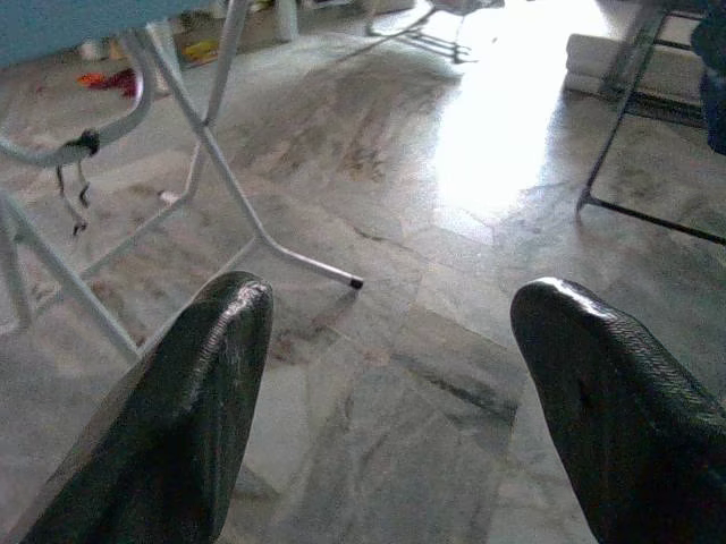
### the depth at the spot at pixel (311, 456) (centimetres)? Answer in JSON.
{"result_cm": 77.2}

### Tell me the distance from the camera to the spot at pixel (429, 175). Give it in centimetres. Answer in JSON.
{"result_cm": 134.3}

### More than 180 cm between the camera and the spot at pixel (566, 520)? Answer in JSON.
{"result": false}

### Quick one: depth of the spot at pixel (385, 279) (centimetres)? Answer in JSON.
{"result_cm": 104.4}

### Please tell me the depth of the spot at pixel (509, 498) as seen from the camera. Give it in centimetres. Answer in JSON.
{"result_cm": 74.2}

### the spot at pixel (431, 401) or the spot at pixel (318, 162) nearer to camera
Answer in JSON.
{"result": "spot at pixel (431, 401)"}

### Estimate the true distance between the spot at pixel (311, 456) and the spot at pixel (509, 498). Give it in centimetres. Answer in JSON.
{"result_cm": 33.1}

